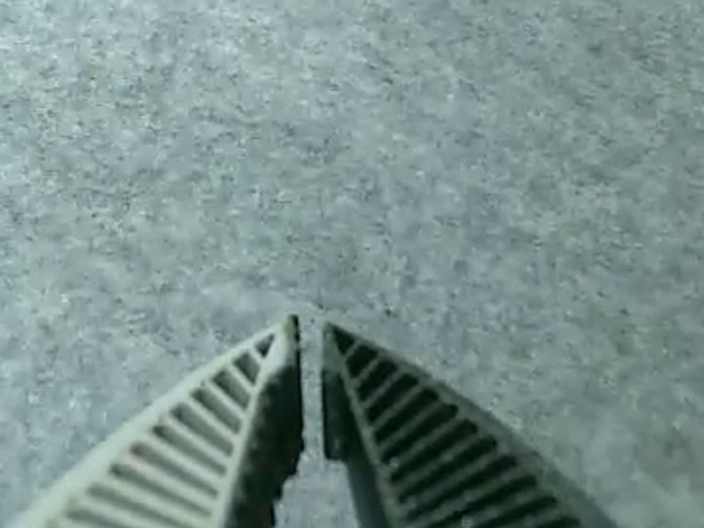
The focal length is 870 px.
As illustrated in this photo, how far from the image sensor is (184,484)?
0.096 m

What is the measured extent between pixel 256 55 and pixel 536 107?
0.287 ft

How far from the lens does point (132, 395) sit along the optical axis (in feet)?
0.657

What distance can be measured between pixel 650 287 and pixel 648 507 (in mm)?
59

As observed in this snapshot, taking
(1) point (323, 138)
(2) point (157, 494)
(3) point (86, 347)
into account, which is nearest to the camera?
(2) point (157, 494)

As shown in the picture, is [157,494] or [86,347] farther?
[86,347]

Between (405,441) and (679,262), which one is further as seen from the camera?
(679,262)

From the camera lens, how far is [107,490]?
0.095 m

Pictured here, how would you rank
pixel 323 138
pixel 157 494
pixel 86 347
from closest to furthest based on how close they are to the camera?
pixel 157 494 → pixel 86 347 → pixel 323 138

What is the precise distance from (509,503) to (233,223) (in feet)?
0.490

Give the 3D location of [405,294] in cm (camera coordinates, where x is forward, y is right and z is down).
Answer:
(22.1, 1.3, 0.8)

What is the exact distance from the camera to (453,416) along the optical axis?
10.6 cm

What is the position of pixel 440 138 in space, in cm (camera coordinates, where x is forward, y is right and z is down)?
(25.2, 2.6, -3.7)

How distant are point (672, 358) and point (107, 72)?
0.175m

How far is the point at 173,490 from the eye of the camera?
3.75 inches

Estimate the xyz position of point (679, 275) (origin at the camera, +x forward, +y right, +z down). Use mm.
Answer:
(232, 88, 3)

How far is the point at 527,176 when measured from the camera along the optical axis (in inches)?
9.70

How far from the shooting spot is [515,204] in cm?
24.1

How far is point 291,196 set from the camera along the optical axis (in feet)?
0.773

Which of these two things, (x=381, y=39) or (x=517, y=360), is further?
(x=381, y=39)

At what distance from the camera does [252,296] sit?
21.7 cm

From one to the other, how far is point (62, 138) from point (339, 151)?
0.075 m

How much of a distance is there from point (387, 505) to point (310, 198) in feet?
0.490
